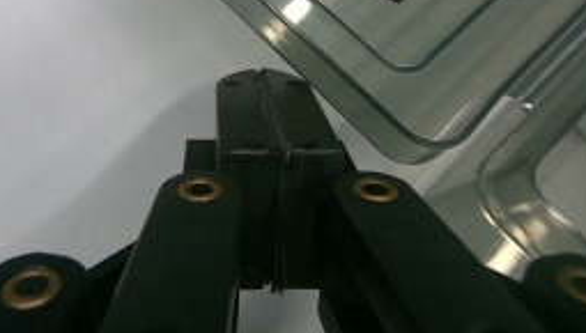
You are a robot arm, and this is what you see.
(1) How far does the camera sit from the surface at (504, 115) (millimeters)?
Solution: The surface at (504, 115) sits about 125 mm away.
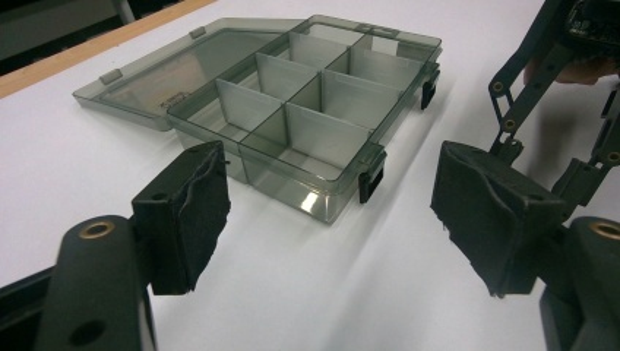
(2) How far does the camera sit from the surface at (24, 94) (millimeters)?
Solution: The surface at (24, 94) sits about 307 mm away.
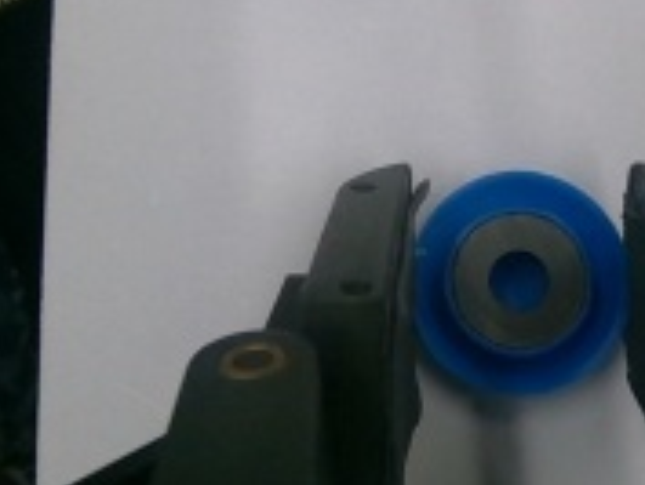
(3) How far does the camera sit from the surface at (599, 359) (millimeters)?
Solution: The surface at (599, 359) sits about 100 mm away.
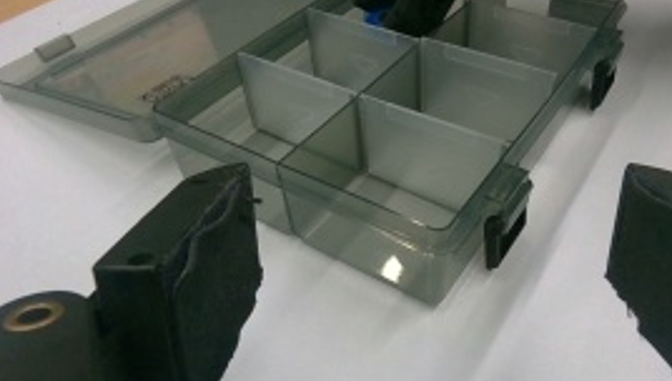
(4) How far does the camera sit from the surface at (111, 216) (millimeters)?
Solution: The surface at (111, 216) sits about 239 mm away.
